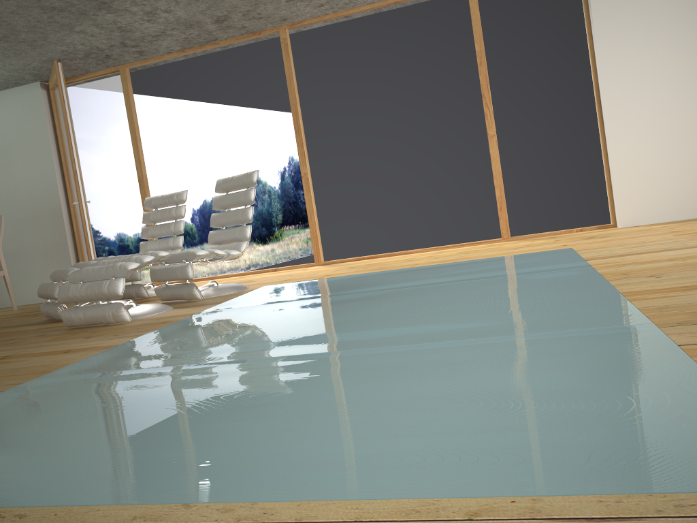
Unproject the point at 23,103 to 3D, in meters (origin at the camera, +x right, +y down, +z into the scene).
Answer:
(-3.65, -1.57, 6.78)

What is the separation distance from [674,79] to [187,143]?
15.4ft

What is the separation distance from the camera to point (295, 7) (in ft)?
18.3

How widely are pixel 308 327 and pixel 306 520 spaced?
1797 mm

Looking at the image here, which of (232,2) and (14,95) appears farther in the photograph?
(14,95)

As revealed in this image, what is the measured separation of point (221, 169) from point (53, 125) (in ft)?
6.89

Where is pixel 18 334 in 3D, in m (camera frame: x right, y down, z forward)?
(-2.31, 0.64, 4.23)

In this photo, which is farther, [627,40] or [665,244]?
[627,40]

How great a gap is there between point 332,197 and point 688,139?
10.6 ft

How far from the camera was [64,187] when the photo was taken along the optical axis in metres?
6.85

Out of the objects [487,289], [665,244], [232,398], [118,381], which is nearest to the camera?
[232,398]

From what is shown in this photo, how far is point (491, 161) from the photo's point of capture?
18.7ft

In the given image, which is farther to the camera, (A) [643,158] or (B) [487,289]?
(A) [643,158]

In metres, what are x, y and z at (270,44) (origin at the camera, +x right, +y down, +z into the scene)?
(-0.79, -2.02, 6.14)

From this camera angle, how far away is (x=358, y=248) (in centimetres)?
610

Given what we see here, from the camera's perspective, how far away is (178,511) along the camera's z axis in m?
1.12

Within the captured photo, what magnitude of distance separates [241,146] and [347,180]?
1197mm

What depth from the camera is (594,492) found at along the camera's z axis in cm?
96

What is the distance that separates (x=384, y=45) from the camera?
5851 mm

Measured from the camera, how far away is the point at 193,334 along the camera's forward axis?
10.1 ft

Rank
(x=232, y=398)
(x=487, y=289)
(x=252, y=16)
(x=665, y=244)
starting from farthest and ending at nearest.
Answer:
(x=252, y=16), (x=665, y=244), (x=487, y=289), (x=232, y=398)

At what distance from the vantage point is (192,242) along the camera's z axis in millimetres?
6565

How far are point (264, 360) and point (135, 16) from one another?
4.11 metres
